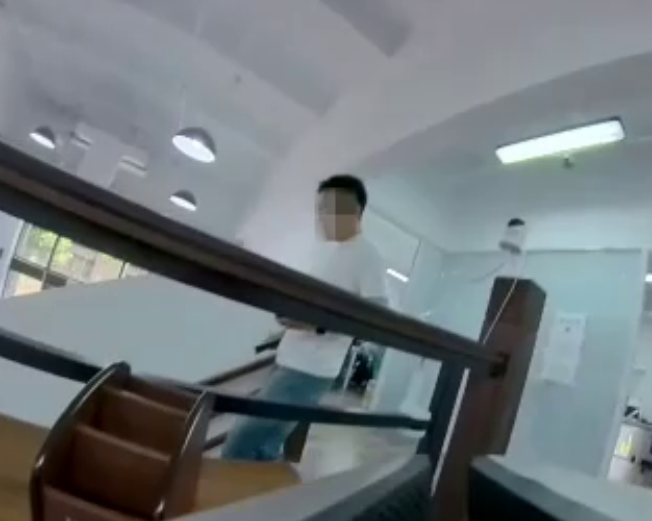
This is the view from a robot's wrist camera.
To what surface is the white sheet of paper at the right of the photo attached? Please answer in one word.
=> Wall
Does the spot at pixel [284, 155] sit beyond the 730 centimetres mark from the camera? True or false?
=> False
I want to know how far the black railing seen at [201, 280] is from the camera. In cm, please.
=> 50.6 centimetres
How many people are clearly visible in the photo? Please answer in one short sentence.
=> One person is clearly visible in the photo.
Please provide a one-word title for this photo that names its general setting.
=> Indoors
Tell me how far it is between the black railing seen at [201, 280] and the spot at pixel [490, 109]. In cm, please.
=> 156.8 centimetres
